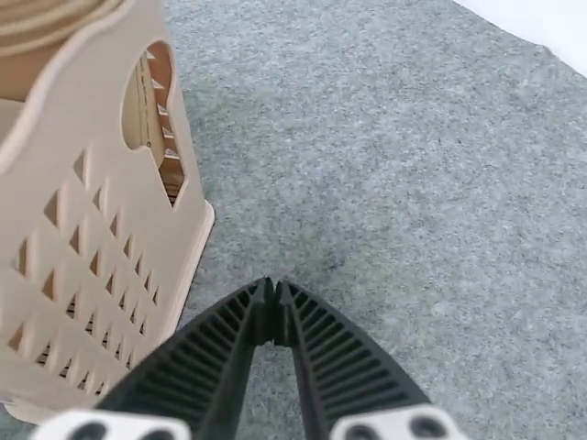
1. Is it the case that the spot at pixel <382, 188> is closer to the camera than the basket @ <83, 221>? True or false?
false
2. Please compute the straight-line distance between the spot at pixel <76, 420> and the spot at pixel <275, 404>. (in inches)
5.9 inches
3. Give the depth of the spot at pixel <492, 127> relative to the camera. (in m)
0.323 metres
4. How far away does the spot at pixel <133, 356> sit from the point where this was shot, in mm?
190 millimetres
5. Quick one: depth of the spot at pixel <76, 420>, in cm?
7.0 centimetres
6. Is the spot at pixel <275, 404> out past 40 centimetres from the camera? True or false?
false
